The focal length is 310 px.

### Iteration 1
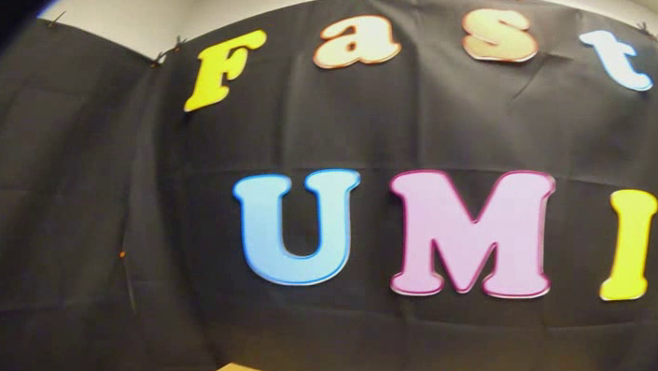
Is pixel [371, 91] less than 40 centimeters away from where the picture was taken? Nope

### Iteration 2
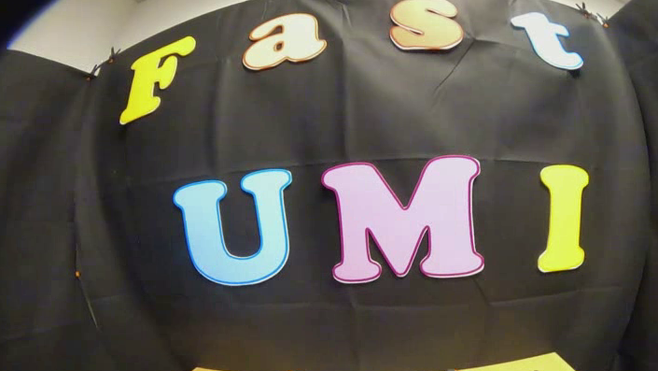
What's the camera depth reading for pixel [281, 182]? 70.4 centimeters
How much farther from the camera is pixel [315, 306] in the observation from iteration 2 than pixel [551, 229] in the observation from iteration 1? 17.0 centimeters

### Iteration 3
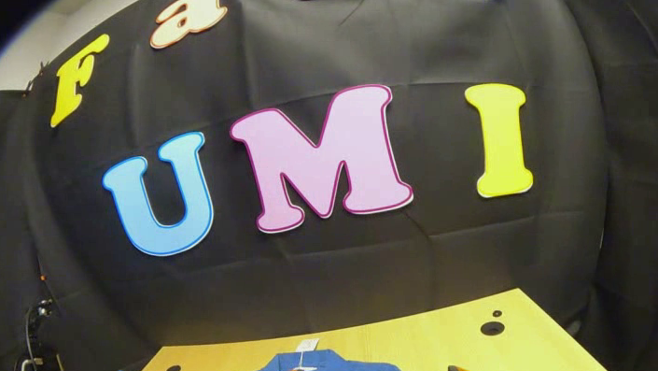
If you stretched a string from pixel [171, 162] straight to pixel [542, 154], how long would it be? 89.5 centimeters

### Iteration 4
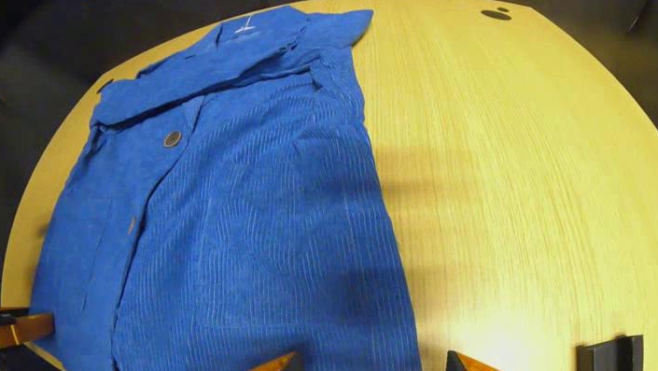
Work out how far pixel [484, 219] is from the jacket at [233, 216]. 18.2 centimeters
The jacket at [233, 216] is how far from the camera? 21.7 centimeters
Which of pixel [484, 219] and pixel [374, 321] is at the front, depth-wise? Pixel [374, 321]
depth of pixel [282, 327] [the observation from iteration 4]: 16.4 centimeters
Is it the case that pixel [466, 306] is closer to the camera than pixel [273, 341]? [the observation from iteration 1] Yep
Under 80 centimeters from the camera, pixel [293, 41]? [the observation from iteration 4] Yep
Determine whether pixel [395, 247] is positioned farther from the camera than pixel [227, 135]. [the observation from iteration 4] Nope
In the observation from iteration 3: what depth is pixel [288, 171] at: 64.5 centimeters
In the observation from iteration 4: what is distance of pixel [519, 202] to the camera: 18.9 centimeters
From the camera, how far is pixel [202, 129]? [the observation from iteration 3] 65.1 centimeters
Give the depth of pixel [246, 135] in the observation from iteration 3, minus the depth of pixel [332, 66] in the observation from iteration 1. -10.4 centimeters
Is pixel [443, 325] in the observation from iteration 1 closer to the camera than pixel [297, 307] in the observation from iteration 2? Yep
